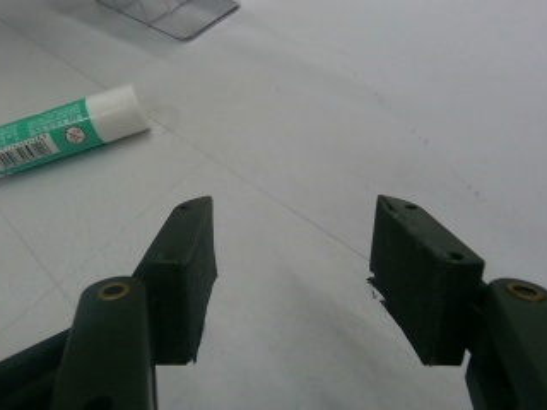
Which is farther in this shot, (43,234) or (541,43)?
(541,43)

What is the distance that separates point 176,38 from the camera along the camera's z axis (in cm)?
25.8

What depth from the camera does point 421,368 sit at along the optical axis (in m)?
0.129

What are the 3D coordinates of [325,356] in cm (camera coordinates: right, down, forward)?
(1.8, 5.4, 13.3)

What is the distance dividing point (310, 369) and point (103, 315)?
0.091 meters

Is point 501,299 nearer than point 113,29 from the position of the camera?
Yes

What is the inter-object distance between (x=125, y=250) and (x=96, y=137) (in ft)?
0.220

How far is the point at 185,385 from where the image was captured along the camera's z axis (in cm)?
13.2

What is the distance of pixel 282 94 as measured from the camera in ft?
0.703

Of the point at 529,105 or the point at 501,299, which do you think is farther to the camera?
the point at 529,105

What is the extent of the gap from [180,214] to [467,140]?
5.97 inches

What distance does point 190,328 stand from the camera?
0.075 meters

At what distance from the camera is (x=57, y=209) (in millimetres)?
182

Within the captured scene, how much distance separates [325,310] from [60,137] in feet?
0.507

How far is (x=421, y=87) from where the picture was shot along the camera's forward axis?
20.6 cm

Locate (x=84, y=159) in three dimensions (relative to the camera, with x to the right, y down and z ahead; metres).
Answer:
(-0.104, -0.025, 0.200)

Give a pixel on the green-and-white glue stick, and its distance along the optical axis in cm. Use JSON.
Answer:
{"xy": [48, 132], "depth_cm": 18.3}

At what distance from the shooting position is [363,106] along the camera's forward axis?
0.664 ft
